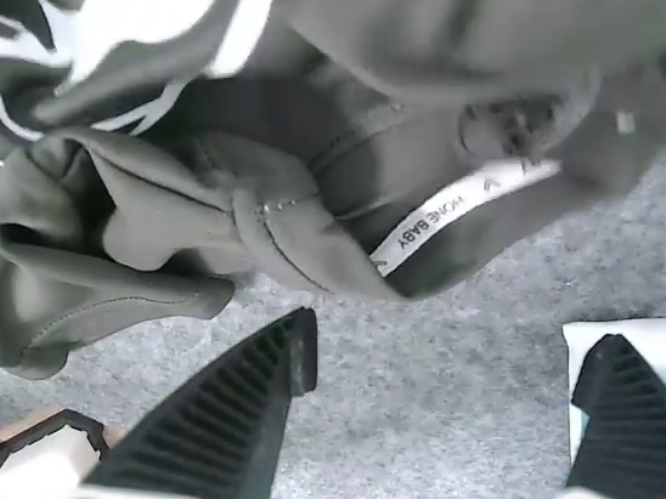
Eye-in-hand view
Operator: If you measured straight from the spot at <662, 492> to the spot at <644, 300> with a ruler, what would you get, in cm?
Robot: Roughly 11.5 cm
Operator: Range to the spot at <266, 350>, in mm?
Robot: Roughly 114 mm
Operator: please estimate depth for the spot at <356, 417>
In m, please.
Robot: Roughly 0.230 m
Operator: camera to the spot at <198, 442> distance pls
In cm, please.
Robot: Roughly 9.0 cm
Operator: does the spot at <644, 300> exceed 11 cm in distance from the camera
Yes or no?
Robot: Yes
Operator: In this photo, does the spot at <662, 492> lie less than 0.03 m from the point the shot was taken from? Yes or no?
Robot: No
